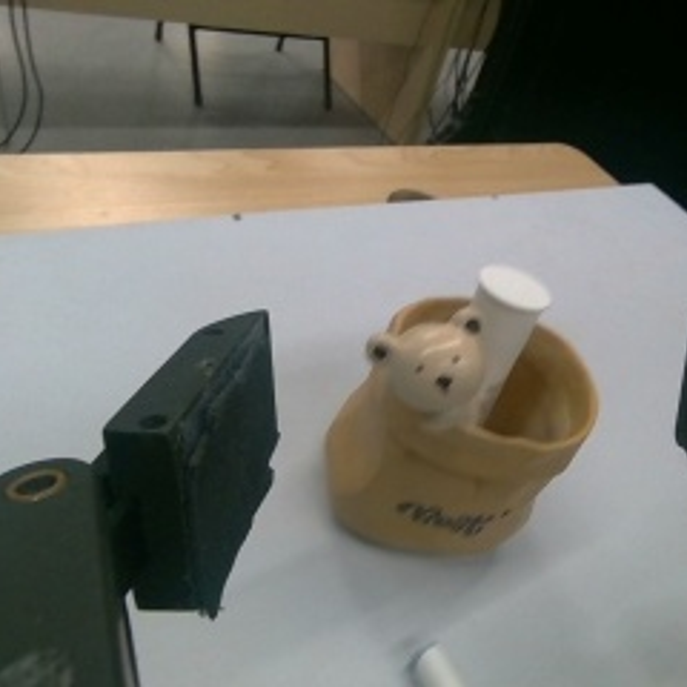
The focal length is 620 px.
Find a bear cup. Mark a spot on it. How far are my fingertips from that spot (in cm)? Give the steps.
Where the fingertips would meet: at (467, 384), depth: about 11.4 cm
Bear cup: at (433, 485), depth: about 20.6 cm
Ahead = object depth - fingertip depth = 20.6 - 11.4 = 9.2 cm
Right of the fingertips: about -0.3 cm
Down from the fingertips: about 3.9 cm
Straight-line distance = sqrt(ahead^2 + right^2 + down^2) = sqrt(9.2^2 + (-0.3)^2 + 3.9^2) = 10.0 cm
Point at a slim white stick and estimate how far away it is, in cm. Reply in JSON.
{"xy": [510, 301], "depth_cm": 20.7}
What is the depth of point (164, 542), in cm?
7.0
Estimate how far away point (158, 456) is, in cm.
6.6
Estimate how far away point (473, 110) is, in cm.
149.3
